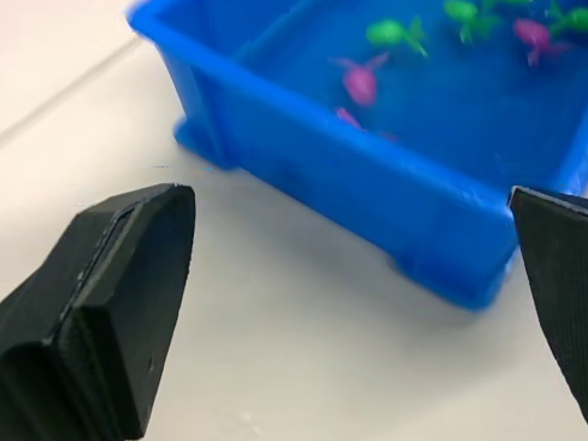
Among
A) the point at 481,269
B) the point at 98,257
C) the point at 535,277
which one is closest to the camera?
the point at 98,257

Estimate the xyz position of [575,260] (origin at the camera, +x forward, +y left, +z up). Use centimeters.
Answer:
(7.4, -4.6, -0.7)

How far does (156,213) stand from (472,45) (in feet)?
0.83

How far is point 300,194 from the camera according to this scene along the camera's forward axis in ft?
0.76

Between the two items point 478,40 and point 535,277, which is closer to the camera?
point 535,277

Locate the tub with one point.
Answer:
(340, 165)

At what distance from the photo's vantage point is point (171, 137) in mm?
270

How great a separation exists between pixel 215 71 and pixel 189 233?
10.6 centimetres

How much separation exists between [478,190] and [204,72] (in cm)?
11.5

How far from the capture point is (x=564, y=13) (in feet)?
0.91

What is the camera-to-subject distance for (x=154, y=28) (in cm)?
19.8

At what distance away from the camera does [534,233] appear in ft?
0.29

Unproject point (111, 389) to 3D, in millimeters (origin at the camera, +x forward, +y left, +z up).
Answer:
(66, 25, -23)

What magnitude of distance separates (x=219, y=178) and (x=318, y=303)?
3.44 inches

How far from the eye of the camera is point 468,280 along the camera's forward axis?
0.621 feet

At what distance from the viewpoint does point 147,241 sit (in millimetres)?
71

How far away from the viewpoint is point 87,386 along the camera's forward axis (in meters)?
0.06
